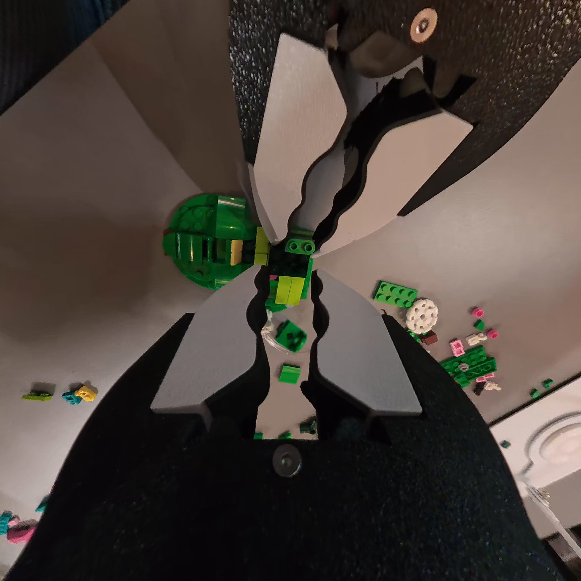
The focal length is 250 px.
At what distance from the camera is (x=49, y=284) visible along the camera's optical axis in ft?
0.544

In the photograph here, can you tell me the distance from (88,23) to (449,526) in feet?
0.889

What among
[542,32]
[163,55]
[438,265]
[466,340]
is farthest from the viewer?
[466,340]

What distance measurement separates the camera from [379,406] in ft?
0.209

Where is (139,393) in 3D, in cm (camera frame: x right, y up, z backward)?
(-4.0, -2.7, -6.5)

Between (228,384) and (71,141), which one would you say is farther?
(71,141)

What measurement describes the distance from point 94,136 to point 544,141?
272 mm

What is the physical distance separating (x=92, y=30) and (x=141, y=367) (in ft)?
0.680

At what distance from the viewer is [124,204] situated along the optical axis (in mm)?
151

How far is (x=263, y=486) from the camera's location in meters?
0.046

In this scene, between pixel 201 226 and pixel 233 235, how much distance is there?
0.021 meters

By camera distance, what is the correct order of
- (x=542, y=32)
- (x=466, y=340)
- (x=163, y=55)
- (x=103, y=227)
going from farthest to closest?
(x=466, y=340), (x=103, y=227), (x=163, y=55), (x=542, y=32)

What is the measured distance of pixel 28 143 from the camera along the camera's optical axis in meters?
0.134

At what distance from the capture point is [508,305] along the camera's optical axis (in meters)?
0.208

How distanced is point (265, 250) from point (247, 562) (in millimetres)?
136

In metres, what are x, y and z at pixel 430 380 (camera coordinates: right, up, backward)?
(0.039, -0.025, -0.070)

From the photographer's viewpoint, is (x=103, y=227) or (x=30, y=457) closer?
(x=103, y=227)

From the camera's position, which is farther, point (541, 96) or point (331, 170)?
point (331, 170)

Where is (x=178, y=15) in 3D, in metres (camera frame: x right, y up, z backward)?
(-0.055, 0.134, -0.119)

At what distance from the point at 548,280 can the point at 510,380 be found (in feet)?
0.348

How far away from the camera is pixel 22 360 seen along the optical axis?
18.7 centimetres

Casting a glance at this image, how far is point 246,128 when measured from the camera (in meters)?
0.087

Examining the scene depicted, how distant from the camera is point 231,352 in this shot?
0.078 metres
